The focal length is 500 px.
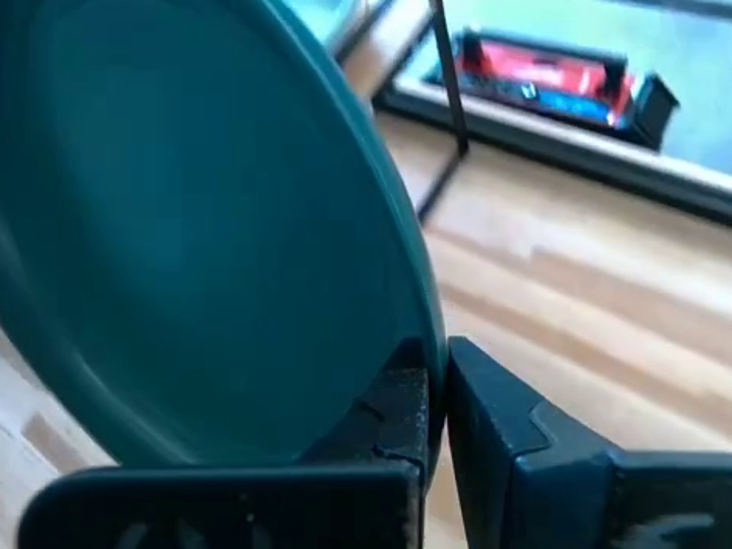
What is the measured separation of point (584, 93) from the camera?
1.002 m

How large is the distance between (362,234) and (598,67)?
1048 mm

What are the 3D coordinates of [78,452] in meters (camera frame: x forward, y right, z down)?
(0.406, -0.229, 0.142)

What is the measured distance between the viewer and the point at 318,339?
0.434ft

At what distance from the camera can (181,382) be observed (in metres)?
0.164

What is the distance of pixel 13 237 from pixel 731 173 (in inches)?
60.91

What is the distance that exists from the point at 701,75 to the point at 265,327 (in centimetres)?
172.5

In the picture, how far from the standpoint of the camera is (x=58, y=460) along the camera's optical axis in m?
0.408

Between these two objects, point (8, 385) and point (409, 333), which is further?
point (8, 385)

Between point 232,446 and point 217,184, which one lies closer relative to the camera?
point 217,184

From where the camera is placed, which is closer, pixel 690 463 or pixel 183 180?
pixel 690 463

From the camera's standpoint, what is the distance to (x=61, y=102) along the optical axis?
5.67 inches

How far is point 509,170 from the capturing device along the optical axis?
417 mm

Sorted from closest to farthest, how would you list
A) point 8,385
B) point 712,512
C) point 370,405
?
point 712,512 < point 370,405 < point 8,385

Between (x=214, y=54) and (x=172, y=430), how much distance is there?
0.118 m

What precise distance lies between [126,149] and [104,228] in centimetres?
3.1

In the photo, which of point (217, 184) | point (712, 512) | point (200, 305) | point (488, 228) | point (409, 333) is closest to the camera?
point (712, 512)

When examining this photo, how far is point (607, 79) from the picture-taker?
965mm

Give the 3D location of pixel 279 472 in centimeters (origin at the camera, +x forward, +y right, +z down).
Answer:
(3.5, -0.6, 1.4)

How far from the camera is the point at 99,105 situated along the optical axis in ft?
0.453

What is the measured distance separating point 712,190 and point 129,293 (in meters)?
0.383

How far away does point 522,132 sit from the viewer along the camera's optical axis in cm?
41.5

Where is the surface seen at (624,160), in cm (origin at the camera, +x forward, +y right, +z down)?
(37.9, 20.1, -8.9)
